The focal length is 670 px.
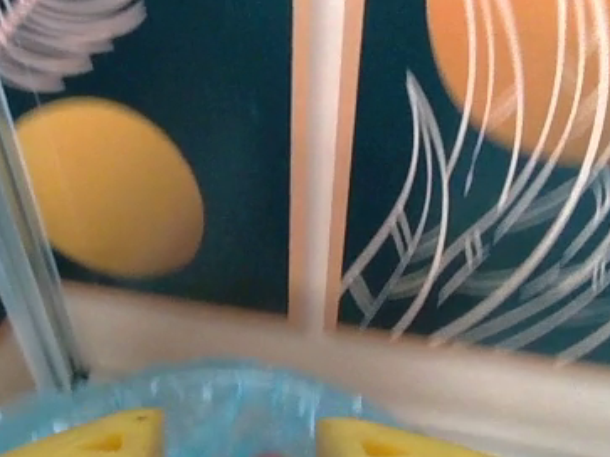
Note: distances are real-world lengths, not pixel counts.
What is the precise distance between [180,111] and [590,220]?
285mm

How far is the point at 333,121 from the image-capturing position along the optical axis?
444mm

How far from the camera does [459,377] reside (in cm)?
59.5

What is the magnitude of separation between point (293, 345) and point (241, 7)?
31.8 cm

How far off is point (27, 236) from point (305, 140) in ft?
0.87

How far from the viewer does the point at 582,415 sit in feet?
1.97

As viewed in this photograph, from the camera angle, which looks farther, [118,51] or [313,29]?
[118,51]

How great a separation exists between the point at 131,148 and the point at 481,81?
0.25 metres

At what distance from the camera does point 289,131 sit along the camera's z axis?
0.45 metres

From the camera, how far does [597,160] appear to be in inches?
17.14

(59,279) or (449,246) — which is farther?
(59,279)

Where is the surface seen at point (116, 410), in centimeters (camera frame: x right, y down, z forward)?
(-9.5, 9.2, 33.0)

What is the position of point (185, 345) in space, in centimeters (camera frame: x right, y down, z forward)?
(-11.4, 11.1, 63.2)

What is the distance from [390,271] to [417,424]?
0.19 meters

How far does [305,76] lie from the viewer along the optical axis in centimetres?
42.4

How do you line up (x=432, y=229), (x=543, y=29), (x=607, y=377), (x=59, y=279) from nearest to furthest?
(x=543, y=29) → (x=432, y=229) → (x=607, y=377) → (x=59, y=279)

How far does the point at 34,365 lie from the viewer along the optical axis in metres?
0.64

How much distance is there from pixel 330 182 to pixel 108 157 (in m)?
0.17

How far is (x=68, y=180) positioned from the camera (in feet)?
1.70

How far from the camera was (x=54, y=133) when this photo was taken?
0.49 metres

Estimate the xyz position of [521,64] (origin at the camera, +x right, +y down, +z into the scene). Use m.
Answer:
(0.124, -0.095, 0.399)

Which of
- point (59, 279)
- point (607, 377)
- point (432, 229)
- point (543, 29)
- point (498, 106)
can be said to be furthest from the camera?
point (59, 279)
